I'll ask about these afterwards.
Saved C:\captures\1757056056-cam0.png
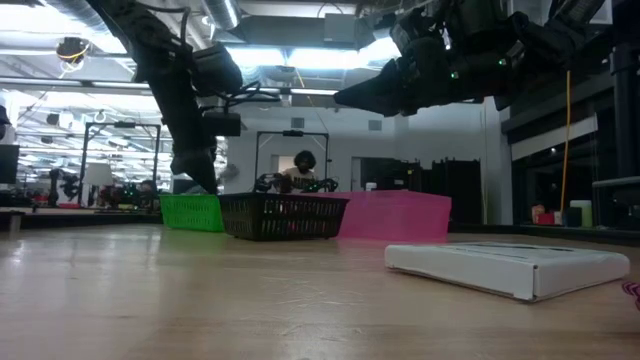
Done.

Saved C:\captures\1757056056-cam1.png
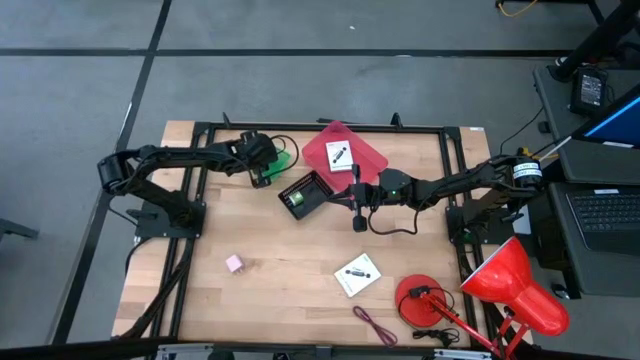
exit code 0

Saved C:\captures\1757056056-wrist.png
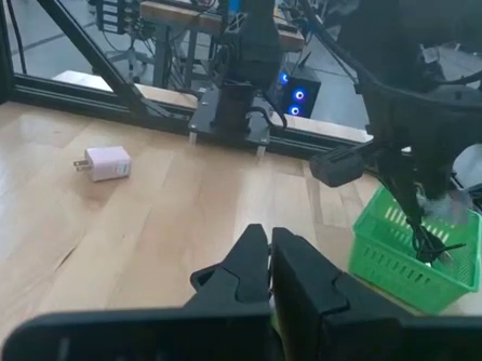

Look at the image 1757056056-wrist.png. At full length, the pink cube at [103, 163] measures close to 6.3 cm.
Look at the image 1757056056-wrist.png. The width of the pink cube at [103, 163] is 4.0 cm.
